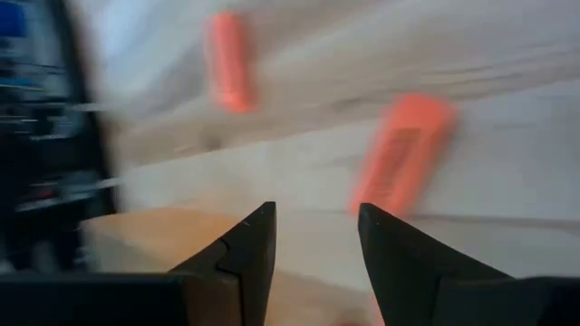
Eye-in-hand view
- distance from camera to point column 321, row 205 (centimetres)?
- About 16.6 centimetres.
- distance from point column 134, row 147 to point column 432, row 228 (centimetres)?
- Approximately 33.3 centimetres.
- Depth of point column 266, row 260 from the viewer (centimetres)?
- Roughly 8.4 centimetres from the viewpoint.
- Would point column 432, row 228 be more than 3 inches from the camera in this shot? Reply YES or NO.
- YES
